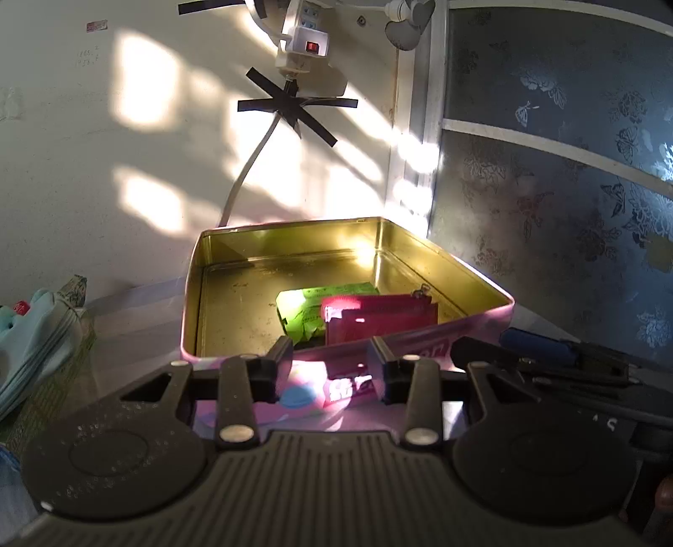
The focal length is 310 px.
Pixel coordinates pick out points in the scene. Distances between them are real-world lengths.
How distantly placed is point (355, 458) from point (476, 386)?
0.146 ft

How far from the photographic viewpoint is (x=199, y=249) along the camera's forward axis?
0.398 m

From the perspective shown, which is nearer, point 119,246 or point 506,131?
point 119,246

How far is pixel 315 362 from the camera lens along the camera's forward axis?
20.9 cm

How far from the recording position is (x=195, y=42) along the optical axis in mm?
325

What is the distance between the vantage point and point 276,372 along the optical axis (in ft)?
0.350

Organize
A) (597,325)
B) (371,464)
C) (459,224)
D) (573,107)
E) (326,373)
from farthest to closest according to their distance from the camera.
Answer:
(459,224), (597,325), (573,107), (326,373), (371,464)

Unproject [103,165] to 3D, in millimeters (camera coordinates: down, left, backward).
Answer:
(-141, 300, -324)

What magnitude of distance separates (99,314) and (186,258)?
0.549ft

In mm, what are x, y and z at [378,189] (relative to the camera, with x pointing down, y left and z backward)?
(-173, -106, -651)

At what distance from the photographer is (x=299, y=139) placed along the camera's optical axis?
19.45 inches

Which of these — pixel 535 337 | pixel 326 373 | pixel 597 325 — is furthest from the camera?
pixel 597 325

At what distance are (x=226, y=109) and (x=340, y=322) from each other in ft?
1.158

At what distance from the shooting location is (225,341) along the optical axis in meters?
0.313

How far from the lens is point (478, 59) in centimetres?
45.0

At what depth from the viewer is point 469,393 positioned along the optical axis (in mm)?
85

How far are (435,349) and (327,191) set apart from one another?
1.321 feet

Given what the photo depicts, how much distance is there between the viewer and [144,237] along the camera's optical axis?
40.0cm

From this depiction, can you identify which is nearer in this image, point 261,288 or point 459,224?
point 261,288

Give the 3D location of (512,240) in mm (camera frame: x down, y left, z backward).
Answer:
(-56, -340, -509)

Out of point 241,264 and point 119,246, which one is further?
point 241,264

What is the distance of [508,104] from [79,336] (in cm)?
67.2

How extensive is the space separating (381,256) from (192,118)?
372mm
